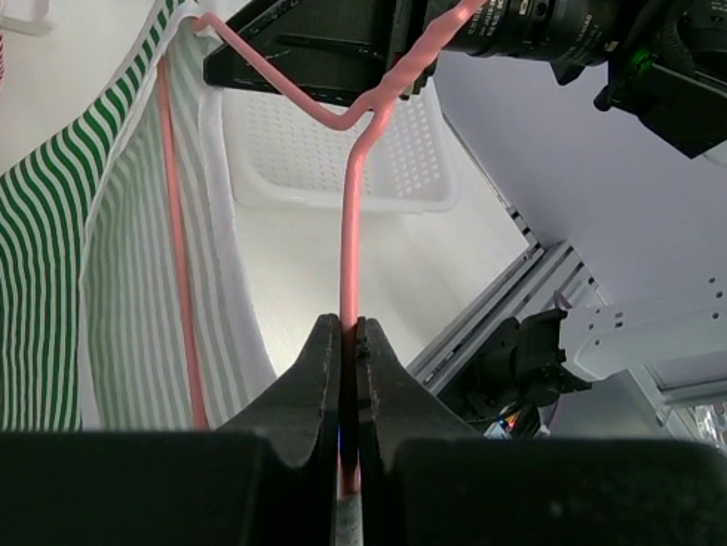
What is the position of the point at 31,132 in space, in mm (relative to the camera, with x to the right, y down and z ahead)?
(-303, -128, 517)

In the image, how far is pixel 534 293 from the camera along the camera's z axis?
2.714ft

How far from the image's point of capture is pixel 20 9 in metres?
0.525

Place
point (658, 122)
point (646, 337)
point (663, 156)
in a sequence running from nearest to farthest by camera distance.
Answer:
1. point (658, 122)
2. point (646, 337)
3. point (663, 156)

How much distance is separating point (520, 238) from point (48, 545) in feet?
2.849

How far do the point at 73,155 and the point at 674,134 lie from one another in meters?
0.312

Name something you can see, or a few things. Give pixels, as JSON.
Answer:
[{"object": "pink hanger", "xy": [352, 221]}]

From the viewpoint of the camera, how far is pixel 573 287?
884mm

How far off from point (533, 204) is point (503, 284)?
18.2cm

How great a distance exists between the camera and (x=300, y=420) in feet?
0.264

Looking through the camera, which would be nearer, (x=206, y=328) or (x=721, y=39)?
(x=206, y=328)

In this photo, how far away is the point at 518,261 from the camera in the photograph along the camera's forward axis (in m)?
0.851

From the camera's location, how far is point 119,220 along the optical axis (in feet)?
0.890

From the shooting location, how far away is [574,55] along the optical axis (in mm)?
289

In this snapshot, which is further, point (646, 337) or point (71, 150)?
point (646, 337)

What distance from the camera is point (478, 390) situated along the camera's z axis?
69.0 cm

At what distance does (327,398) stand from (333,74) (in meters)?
0.203

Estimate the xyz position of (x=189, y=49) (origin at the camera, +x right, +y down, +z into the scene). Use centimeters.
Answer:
(-7.9, -10.2, 25.8)
